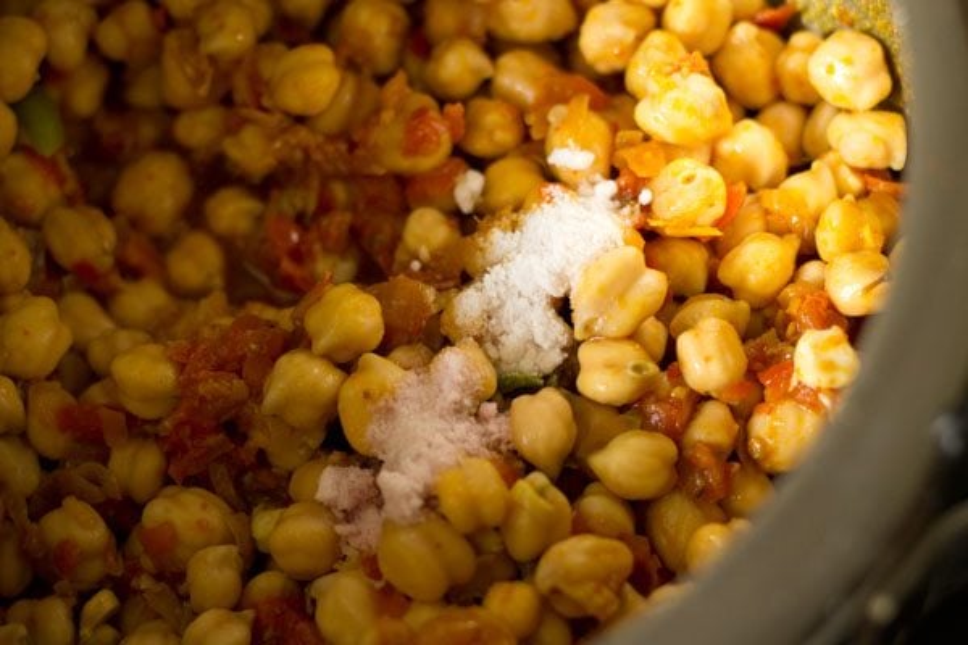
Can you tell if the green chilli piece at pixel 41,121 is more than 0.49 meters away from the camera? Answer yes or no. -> no
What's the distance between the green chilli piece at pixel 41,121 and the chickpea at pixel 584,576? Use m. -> about 0.108 meters
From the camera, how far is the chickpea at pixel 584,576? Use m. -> about 0.237 meters
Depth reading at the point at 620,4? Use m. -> about 0.284 meters
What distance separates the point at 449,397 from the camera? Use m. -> about 0.256 meters
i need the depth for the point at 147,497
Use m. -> about 0.264 meters
